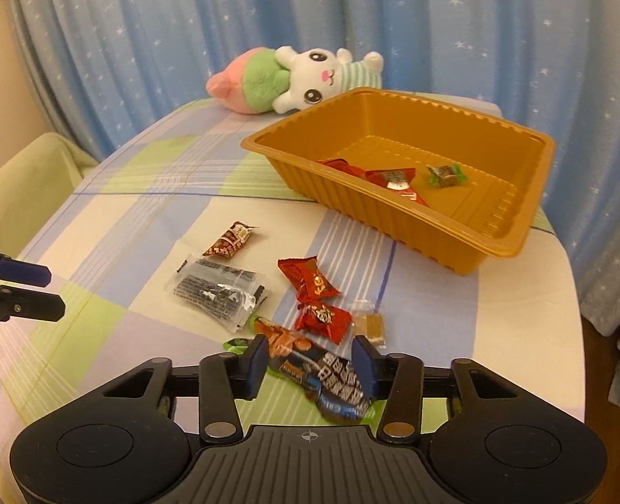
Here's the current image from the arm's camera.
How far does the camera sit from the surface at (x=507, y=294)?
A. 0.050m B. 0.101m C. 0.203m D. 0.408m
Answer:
C.
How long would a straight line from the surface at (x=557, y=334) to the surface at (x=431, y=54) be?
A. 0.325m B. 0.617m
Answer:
B.
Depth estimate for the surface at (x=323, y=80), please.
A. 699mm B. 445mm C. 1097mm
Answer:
B.
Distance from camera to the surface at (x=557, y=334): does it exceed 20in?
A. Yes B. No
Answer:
B.
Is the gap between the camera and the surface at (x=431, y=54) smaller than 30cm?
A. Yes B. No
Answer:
B.
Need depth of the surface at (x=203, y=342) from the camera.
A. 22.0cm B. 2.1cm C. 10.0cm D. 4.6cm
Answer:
A.
